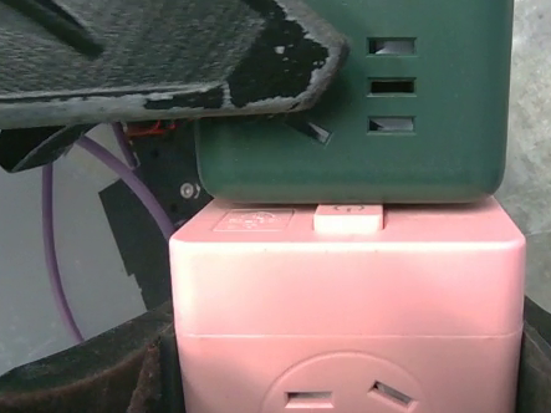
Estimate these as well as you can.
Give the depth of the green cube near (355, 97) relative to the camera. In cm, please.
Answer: Estimated at 8.9 centimeters.
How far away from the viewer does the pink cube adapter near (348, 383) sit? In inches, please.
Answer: Depth: 3.5 inches.
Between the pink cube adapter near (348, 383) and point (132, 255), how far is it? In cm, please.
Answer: The distance is about 33.6 centimeters.
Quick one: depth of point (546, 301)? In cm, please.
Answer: The camera is 27.4 centimeters from point (546, 301).
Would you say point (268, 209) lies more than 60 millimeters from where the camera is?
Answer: Yes
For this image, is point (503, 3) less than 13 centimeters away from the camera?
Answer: Yes
